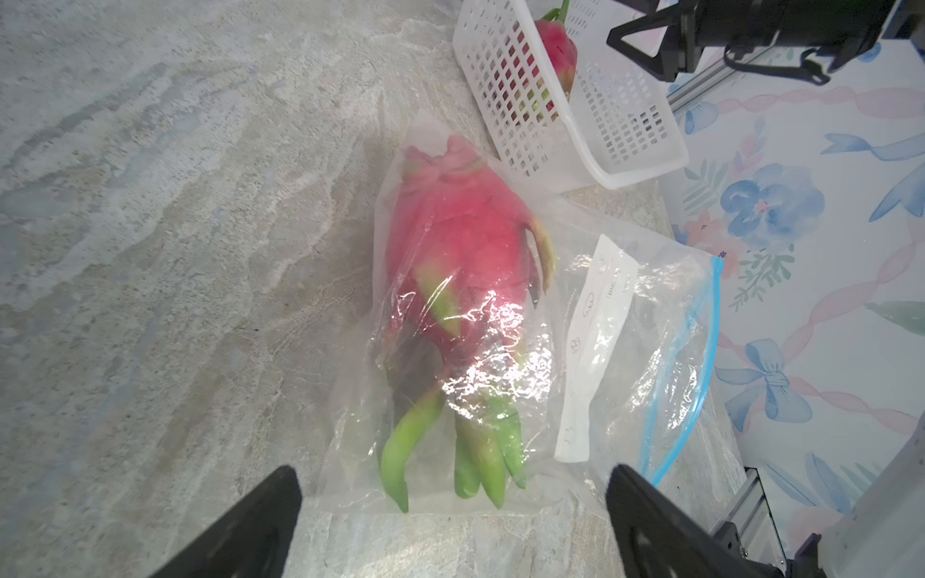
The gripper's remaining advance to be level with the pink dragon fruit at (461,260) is 3.7 in.
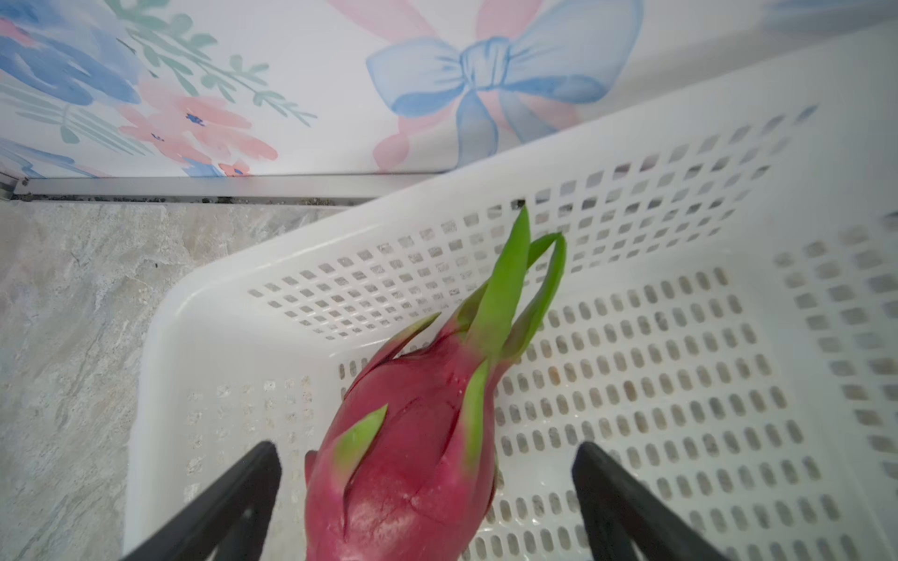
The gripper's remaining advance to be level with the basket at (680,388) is 2.9 in.
